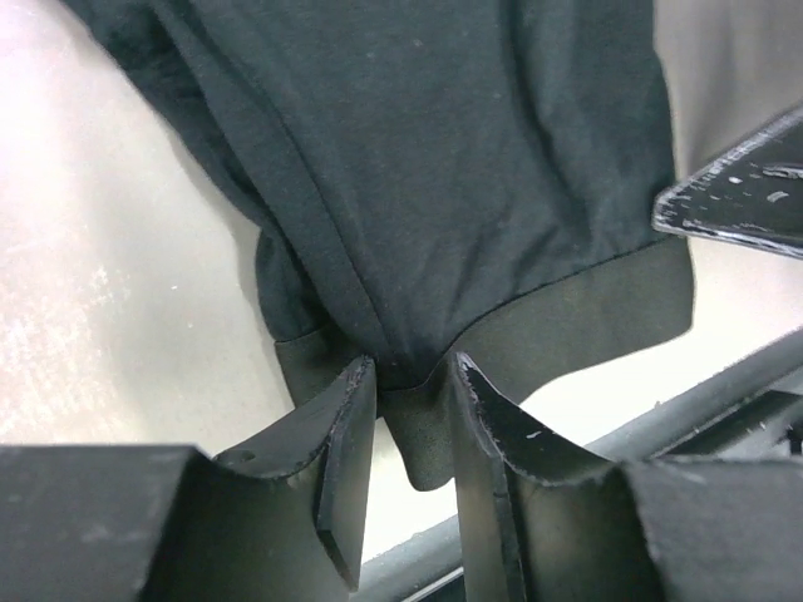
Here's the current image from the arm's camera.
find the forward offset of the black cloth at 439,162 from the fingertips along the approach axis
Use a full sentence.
The approach-axis offset between the TCP and the black cloth at 439,162 is 2.6 in.
